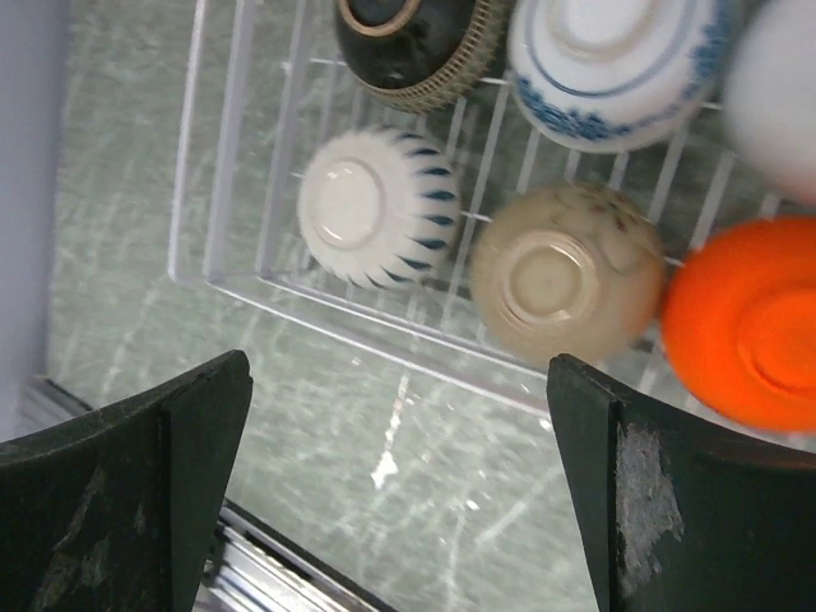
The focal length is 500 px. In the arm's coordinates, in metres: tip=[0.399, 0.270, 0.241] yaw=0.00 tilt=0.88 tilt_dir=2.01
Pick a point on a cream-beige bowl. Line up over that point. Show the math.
Cream-beige bowl: at (568, 264)
Where the gripper would land: (521, 311)
Offset right in the picture ~ 0.023 m
Offset up in the picture ~ 0.025 m
Picture right, in the arm's axes = (cos(yaw), sin(yaw)) = (cos(0.00), sin(0.00)) = (1.000, 0.000)
Picture up, in the arm's axes = (-sin(yaw), cos(yaw)) = (0.000, 1.000)
Move = offset right * picture right + offset up * picture up = 0.023 * (1.000, 0.000) + 0.025 * (0.000, 1.000) = (0.023, 0.025) m
New position = tip + move = (0.399, 0.270) + (0.023, 0.025) = (0.422, 0.295) m
Distance to move = sqrt(0.023**2 + 0.025**2) = 0.034 m
Lined up already (within 0.02 m)? 0.034 >= 0.02, so no
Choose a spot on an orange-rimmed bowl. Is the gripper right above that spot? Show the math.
Orange-rimmed bowl: at (741, 302)
Where the gripper would land: (521, 311)
Offset right in the picture ~ 0.099 m
Offset up in the picture ~ 0.009 m
Picture right, in the arm's axes = (cos(yaw), sin(yaw)) = (cos(0.00), sin(0.00)) = (1.000, 0.000)
Picture up, in the arm's axes = (-sin(yaw), cos(yaw)) = (0.000, 1.000)
Move = offset right * picture right + offset up * picture up = 0.099 * (1.000, 0.000) + 0.009 * (0.000, 1.000) = (0.099, 0.009) m
New position = tip + move = (0.399, 0.270) + (0.099, 0.009) = (0.498, 0.279) m
Distance to move = sqrt(0.099**2 + 0.009**2) = 0.099 m
Lined up (within 0.02 m)? 0.099 >= 0.02, so no
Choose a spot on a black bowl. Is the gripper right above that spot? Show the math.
Black bowl: at (417, 54)
Where the gripper would land: (521, 311)
Offset right in the picture ~ -0.068 m
Offset up in the picture ~ 0.144 m
Picture right, in the arm's axes = (cos(yaw), sin(yaw)) = (cos(0.00), sin(0.00)) = (1.000, 0.000)
Picture up, in the arm's axes = (-sin(yaw), cos(yaw)) = (0.000, 1.000)
Move = offset right * picture right + offset up * picture up = -0.068 * (1.000, 0.000) + 0.144 * (0.000, 1.000) = (-0.068, 0.144) m
New position = tip + move = (0.399, 0.270) + (-0.068, 0.144) = (0.331, 0.414) m
Distance to move = sqrt((-0.068)**2 + 0.144**2) = 0.159 m
Lined up (within 0.02 m)? 0.159 >= 0.02, so no
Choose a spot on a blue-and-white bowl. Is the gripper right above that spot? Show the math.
Blue-and-white bowl: at (610, 75)
Where the gripper would land: (521, 311)
Offset right in the picture ~ 0.038 m
Offset up in the picture ~ 0.116 m
Picture right, in the arm's axes = (cos(yaw), sin(yaw)) = (cos(0.00), sin(0.00)) = (1.000, 0.000)
Picture up, in the arm's axes = (-sin(yaw), cos(yaw)) = (0.000, 1.000)
Move = offset right * picture right + offset up * picture up = 0.038 * (1.000, 0.000) + 0.116 * (0.000, 1.000) = (0.038, 0.116) m
New position = tip + move = (0.399, 0.270) + (0.038, 0.116) = (0.437, 0.386) m
Distance to move = sqrt(0.038**2 + 0.116**2) = 0.122 m
Lined up (within 0.02 m)? 0.122 >= 0.02, so no
